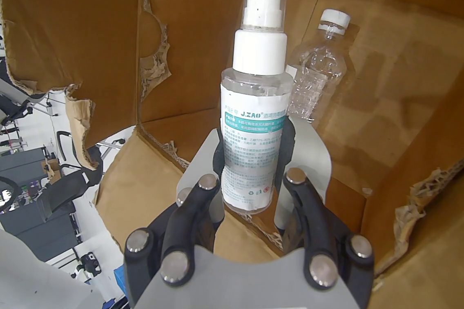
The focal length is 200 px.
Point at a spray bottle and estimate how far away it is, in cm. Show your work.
Location: (255, 98)
Opposite edges: (220, 79), (291, 91)
Apparent span = √((291 − 220)² + (91 − 79)²) = 72 px
Actual span ≈ 3.7 cm
Depth = focal length × actual span ÷ apparent span = 200 × 3.7 ÷ 72 = 10.3 cm
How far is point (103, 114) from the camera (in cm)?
21.5
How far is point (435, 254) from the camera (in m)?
0.10
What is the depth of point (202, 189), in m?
0.09
